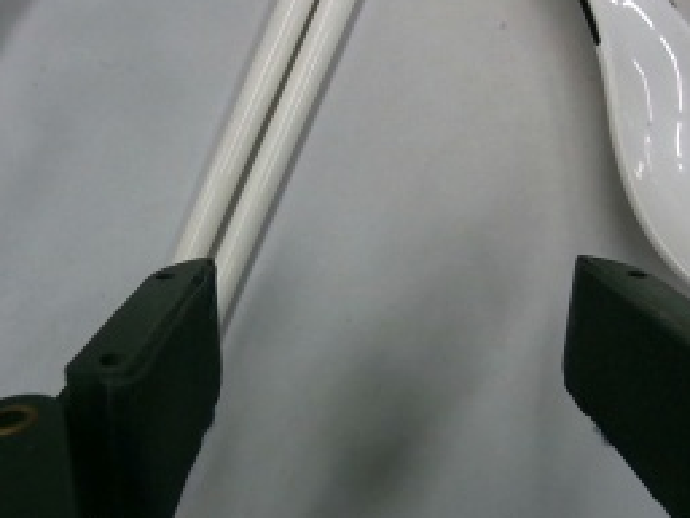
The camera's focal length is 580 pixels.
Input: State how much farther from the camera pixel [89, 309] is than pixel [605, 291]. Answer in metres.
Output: 0.039 m
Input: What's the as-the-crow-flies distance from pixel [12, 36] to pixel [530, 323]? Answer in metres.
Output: 0.128 m
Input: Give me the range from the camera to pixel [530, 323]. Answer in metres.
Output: 0.125 m
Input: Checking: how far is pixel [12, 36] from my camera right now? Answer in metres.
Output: 0.125 m
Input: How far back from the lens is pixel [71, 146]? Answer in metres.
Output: 0.124 m
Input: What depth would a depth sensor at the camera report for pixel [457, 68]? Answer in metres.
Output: 0.128 m
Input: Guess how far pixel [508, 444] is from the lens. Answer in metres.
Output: 0.123 m
